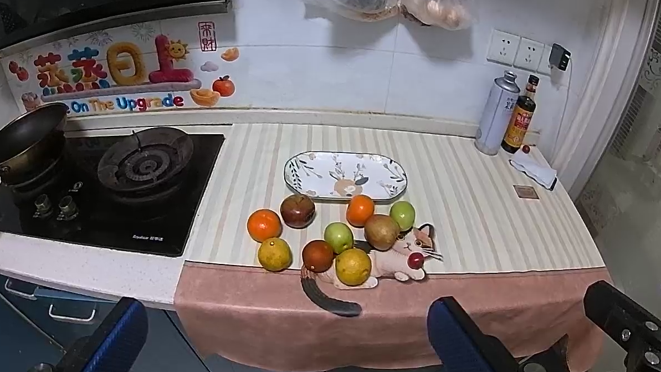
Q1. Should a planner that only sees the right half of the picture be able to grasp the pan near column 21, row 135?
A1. no

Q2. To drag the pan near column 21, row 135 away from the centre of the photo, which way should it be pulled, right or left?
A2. left

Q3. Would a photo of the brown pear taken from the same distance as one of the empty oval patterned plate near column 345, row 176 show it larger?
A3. no

